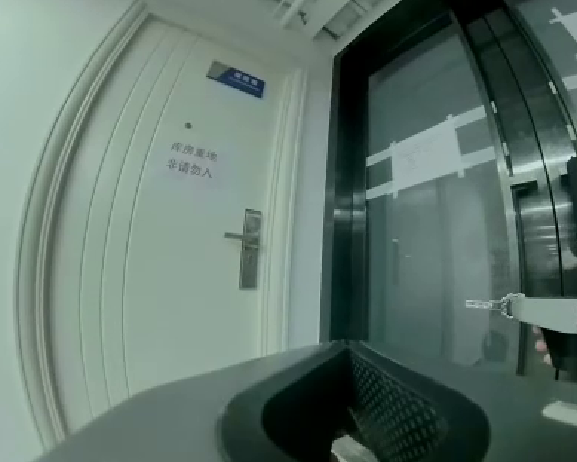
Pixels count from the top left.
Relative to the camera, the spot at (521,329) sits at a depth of 34.1 cm.
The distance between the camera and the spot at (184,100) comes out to 92.3 cm.
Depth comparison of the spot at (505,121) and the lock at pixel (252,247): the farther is the lock at pixel (252,247).
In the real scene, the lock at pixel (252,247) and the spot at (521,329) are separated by 98.4 cm, point to point.
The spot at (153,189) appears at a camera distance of 84.5 cm.
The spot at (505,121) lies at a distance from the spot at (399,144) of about 48.0 cm.
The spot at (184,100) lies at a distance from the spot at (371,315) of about 127.3 cm.
